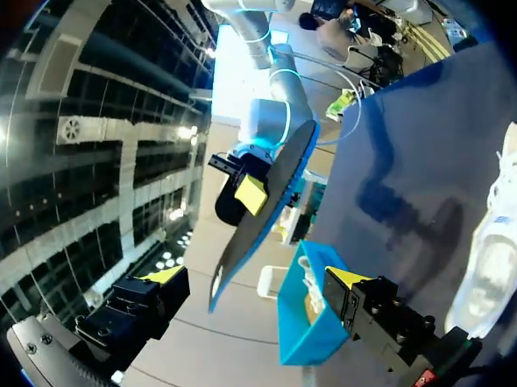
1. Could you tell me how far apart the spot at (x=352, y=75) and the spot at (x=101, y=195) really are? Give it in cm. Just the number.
518.6
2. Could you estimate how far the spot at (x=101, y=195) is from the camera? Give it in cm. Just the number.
320.2
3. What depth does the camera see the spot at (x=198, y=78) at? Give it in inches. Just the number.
210.6
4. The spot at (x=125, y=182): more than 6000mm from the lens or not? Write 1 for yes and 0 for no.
0
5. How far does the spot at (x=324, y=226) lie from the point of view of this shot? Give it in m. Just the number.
0.824
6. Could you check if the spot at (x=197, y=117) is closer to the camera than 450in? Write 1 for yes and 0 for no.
1
